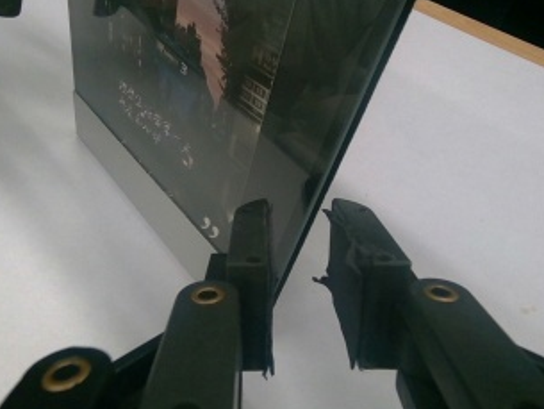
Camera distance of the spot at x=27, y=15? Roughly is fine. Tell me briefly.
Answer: Looking through the camera, the spot at x=27, y=15 is about 12 in away.
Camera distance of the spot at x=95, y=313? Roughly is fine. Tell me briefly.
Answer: Looking through the camera, the spot at x=95, y=313 is about 6 in away.
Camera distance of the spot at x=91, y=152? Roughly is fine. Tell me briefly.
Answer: Looking through the camera, the spot at x=91, y=152 is about 8 in away.
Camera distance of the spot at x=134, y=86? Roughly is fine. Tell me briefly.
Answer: Looking through the camera, the spot at x=134, y=86 is about 6 in away.
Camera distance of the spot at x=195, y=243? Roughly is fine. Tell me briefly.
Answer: Looking through the camera, the spot at x=195, y=243 is about 6 in away.
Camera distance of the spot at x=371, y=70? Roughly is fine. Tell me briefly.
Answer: Looking through the camera, the spot at x=371, y=70 is about 3 in away.
